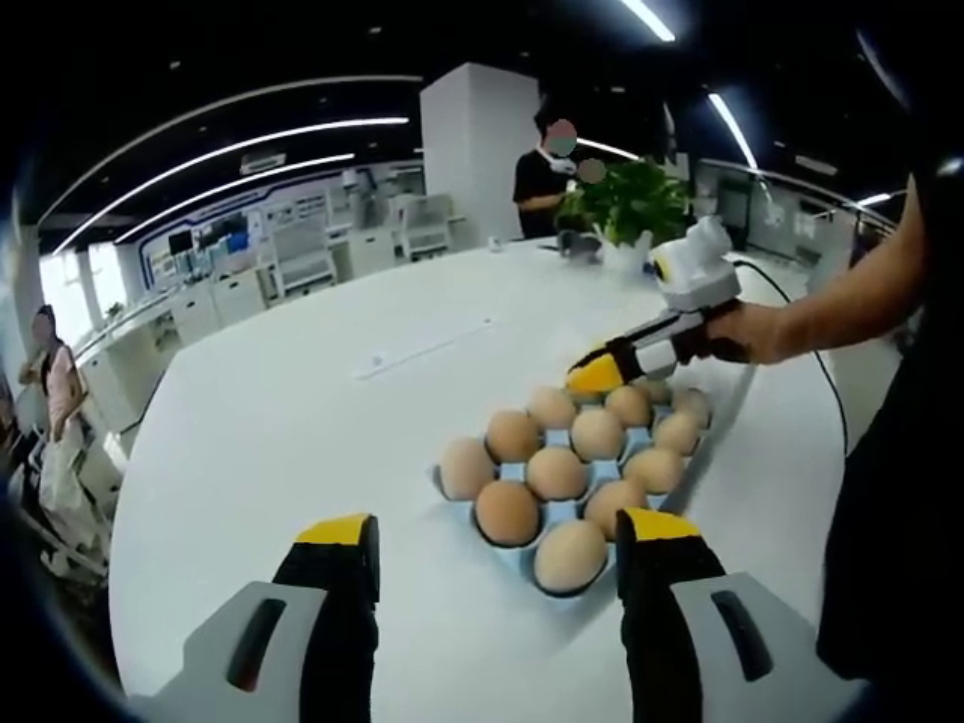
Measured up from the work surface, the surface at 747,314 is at 134mm.
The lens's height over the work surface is 217mm.
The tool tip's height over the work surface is 110mm.
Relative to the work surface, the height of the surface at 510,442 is 46mm.
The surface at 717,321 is 123mm above the work surface.
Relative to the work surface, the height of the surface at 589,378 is 65mm.
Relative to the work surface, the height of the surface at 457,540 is 0mm.
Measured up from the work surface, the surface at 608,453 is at 41mm.
